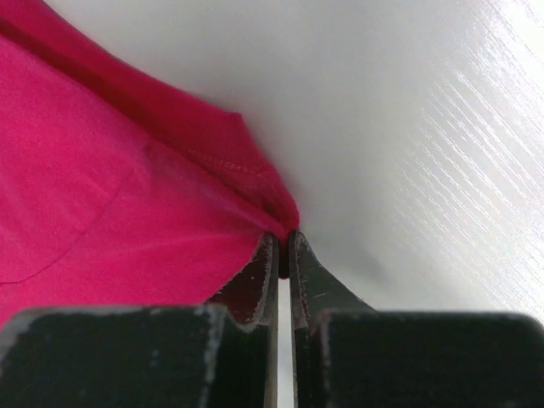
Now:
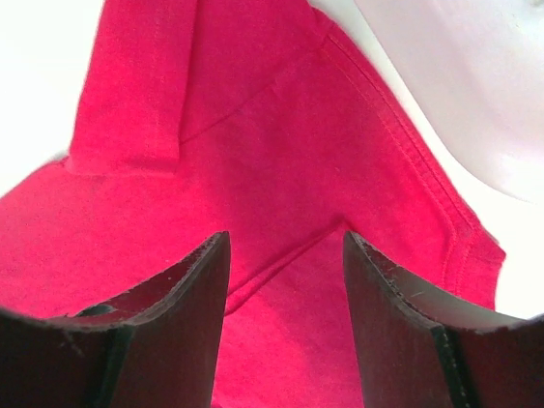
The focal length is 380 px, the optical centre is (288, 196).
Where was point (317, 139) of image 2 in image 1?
out of view
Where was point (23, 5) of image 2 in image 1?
out of view
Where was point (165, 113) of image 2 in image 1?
out of view
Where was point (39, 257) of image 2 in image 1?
out of view
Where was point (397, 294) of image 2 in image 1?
on the gripper
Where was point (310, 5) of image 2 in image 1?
out of view
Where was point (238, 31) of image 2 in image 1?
out of view
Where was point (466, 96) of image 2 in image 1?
out of view
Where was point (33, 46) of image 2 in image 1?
out of view
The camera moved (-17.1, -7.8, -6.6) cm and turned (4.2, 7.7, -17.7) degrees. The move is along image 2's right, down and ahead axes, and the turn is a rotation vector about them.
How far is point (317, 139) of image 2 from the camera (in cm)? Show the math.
In image 1: out of view, so can't triangulate
Depth by eye: about 21.1 cm
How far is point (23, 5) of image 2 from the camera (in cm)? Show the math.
In image 1: out of view, so can't triangulate
Depth by eye: about 25.4 cm
